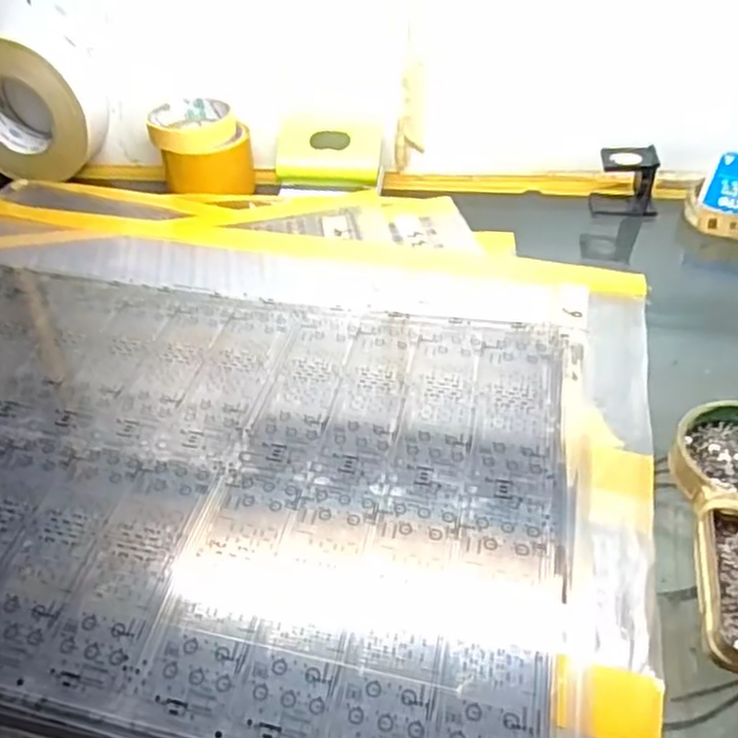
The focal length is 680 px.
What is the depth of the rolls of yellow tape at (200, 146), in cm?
67.4
